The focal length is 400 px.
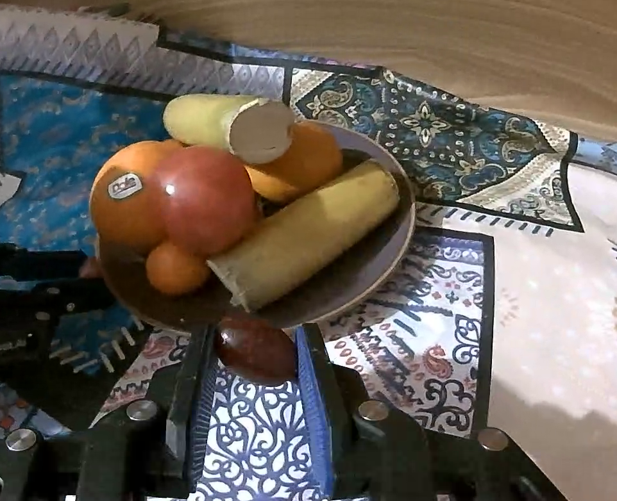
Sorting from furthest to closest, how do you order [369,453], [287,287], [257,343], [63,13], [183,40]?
[183,40]
[63,13]
[287,287]
[257,343]
[369,453]

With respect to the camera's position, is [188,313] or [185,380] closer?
[185,380]

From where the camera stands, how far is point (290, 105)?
31.4 cm

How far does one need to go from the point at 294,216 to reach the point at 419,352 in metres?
0.09

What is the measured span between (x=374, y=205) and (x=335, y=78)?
155mm

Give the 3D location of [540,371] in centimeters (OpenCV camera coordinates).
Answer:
(11.3, 5.8, 16.0)

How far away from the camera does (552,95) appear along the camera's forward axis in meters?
0.26

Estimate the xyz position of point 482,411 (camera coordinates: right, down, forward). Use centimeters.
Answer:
(7.8, 7.0, 15.2)

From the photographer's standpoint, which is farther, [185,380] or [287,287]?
[287,287]

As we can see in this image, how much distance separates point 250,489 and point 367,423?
87 mm

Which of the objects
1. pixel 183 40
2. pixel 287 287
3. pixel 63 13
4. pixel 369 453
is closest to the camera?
pixel 369 453

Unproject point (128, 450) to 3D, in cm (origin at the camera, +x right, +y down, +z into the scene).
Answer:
(-3.1, 3.7, 6.0)

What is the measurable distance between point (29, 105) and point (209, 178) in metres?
0.24

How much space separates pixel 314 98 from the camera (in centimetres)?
30.8

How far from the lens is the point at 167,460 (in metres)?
0.06

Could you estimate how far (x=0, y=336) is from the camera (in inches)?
4.57

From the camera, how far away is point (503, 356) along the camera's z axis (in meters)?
0.17

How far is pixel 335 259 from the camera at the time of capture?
19.5cm

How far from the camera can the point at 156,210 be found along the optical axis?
0.19 metres

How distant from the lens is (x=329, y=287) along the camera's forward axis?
0.19 metres

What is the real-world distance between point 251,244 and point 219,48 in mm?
225

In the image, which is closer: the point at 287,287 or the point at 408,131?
the point at 287,287

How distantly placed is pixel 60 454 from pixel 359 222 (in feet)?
0.53
